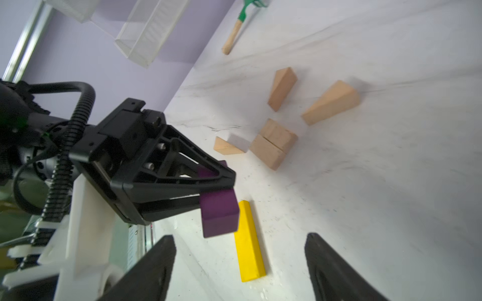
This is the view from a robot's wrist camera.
Move the end effector until it points at the yellow bar seen at (251, 266) — how far in each direction, sideways and vertical? Answer in cm.
1.6 cm right and 13.0 cm down.
How deep is the yellow bar seen at (251, 266) relative to the fingertips, in the gripper's pointing direction? Answer in cm.
Approximately 6.5 cm.
